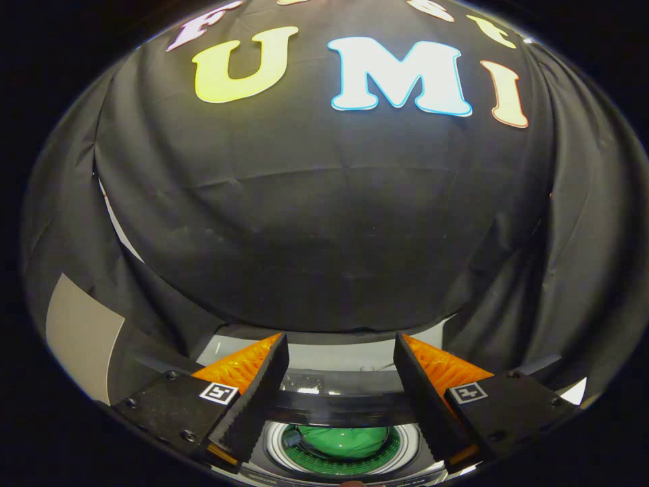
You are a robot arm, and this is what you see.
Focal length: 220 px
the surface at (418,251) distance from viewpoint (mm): 704
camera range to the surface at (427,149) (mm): 494
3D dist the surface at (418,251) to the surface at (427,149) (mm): 388
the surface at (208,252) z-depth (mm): 764
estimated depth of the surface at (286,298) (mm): 881
